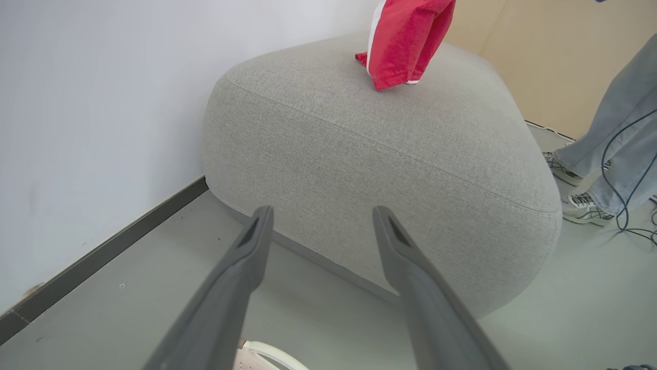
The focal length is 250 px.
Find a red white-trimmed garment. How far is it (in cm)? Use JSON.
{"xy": [411, 22], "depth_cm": 30.3}
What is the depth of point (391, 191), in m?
0.315
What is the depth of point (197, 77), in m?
0.469
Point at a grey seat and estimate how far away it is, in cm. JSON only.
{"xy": [327, 148], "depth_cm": 33.0}
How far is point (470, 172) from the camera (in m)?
0.298
